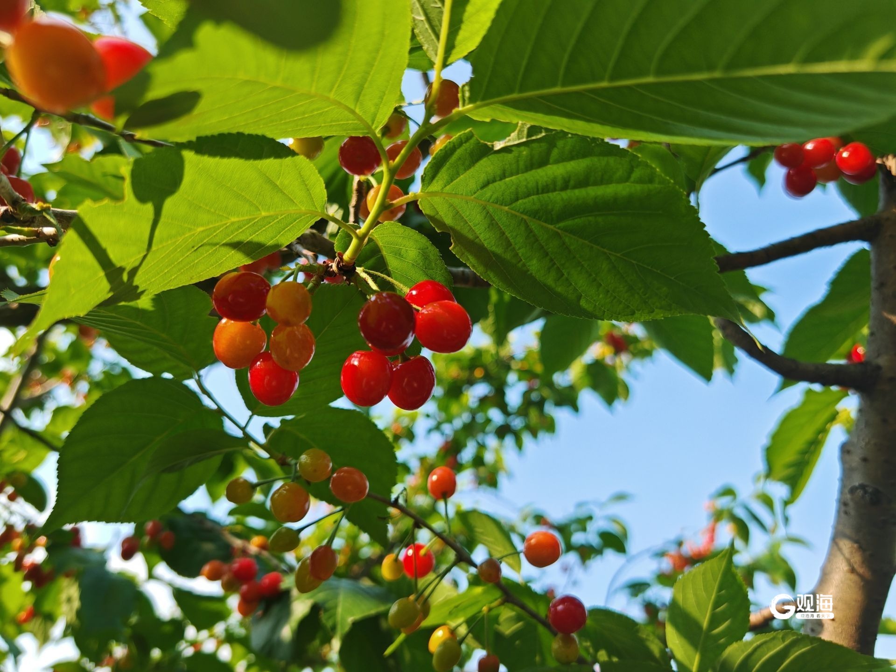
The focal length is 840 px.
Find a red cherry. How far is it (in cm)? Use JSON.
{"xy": [387, 323], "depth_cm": 24.2}
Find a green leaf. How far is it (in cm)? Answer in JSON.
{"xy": [575, 227], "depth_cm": 24.4}
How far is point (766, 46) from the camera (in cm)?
19.4
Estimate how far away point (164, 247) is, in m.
0.219
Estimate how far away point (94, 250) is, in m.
0.205
